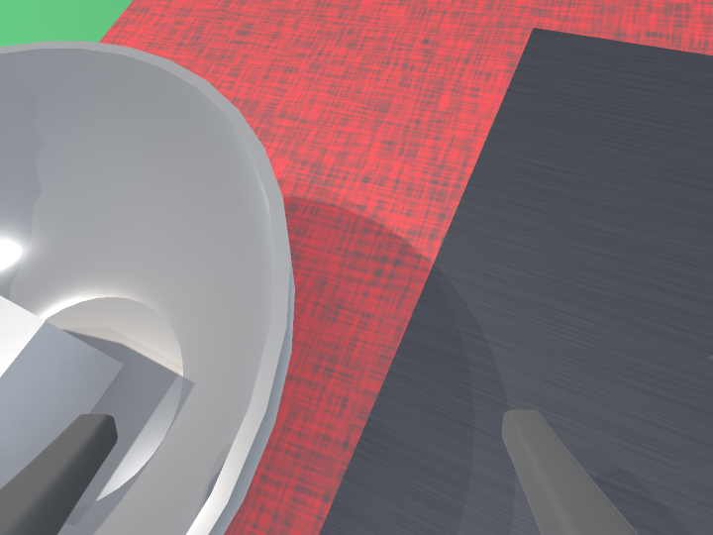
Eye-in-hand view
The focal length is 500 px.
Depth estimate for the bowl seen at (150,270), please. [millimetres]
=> 167mm or so.
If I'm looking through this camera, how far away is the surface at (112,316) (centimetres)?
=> Its depth is about 16.4cm.
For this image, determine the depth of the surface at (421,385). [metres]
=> About 0.143m.
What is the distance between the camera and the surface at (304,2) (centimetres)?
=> Somewhere near 23.6cm.
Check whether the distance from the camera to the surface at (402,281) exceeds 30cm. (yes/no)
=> no
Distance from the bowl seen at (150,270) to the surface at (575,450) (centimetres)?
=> approx 14.0cm
